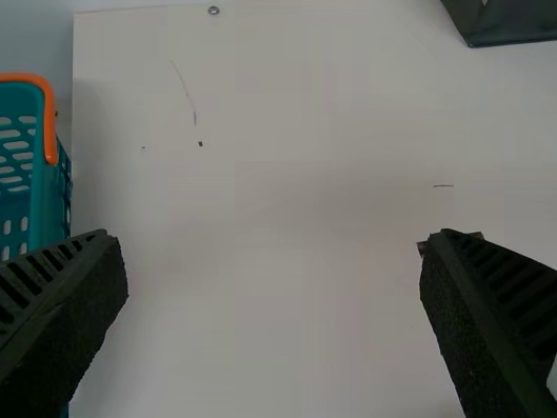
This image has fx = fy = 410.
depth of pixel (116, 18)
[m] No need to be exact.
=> Approx. 0.51 meters
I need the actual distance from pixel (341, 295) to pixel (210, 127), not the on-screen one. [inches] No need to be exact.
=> Approx. 9 inches
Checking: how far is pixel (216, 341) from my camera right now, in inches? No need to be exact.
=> Approx. 14 inches
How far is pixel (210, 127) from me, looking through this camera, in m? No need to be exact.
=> Approx. 0.44 meters
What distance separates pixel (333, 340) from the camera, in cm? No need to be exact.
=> Approx. 35 centimeters
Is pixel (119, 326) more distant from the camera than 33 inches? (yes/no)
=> No
